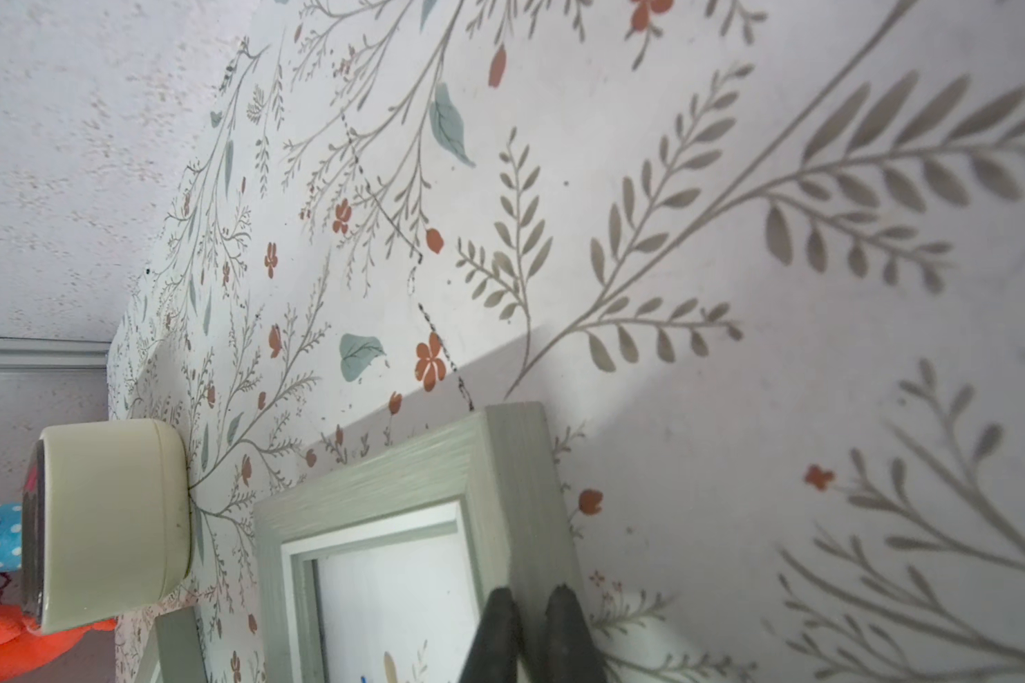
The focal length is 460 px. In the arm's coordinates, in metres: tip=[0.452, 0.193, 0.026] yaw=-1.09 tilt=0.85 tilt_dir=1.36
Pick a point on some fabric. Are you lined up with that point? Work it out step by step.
Fabric: pixel (785, 205)
Spot straight below the gripper: (543, 614)
Offset right in the image: about 0.042 m
Offset up in the image: about 0.076 m
Image right, in the arm's axes = (cos(yaw), sin(yaw)) = (cos(-1.09), sin(-1.09)) = (0.462, -0.887)
Image up, in the arm's axes = (-sin(yaw), cos(yaw)) = (0.887, 0.462)
Move = offset right * image right + offset up * image up = 0.042 * (0.462, -0.887) + 0.076 * (0.887, 0.462) = (0.087, -0.002) m
Target = tip + move = (0.452, 0.193) + (0.087, -0.002) = (0.539, 0.191) m
Distance to move = sqrt(0.087^2 + (-0.002)^2) = 0.087 m
Lined up (within 0.02 m)? 0.087 >= 0.02, so no
